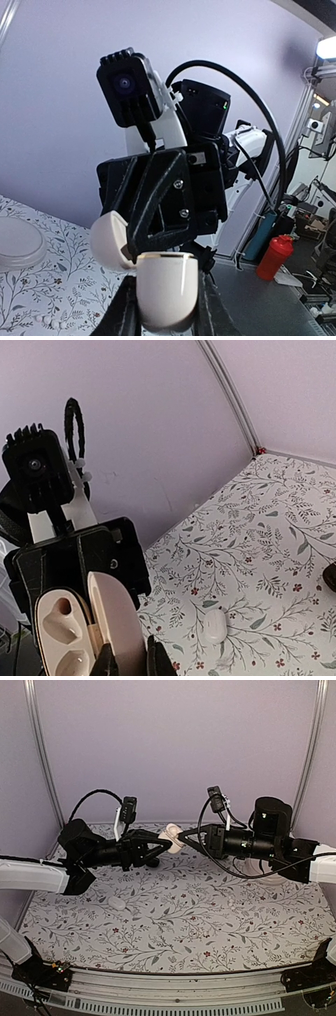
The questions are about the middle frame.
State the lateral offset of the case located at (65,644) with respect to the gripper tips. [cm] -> Left: 2.7 centimetres
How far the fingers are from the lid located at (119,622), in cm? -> 1.7 centimetres
